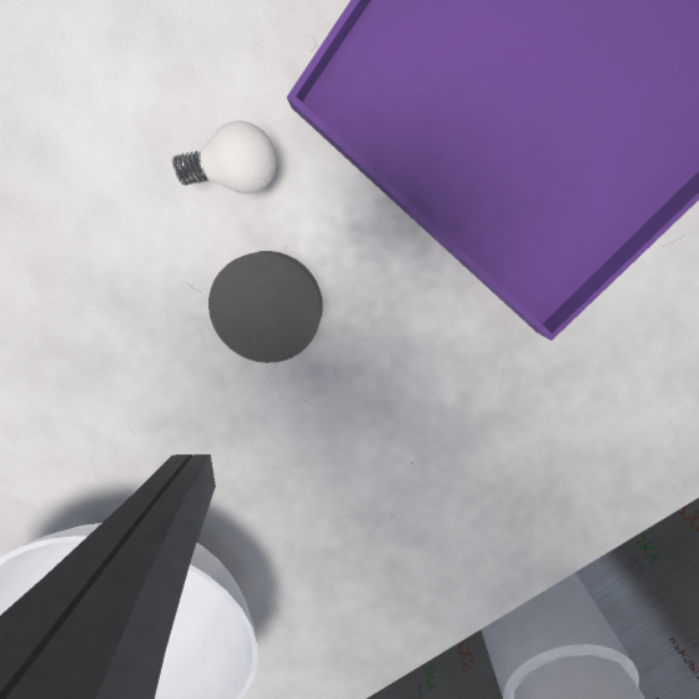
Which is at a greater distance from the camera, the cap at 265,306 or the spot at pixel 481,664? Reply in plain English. I'd go with the spot at pixel 481,664.
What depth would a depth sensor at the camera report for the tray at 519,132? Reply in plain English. 159 mm.
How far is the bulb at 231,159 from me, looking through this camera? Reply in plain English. It's about 141 mm away.
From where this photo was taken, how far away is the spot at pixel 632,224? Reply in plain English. I'd say 170 mm.
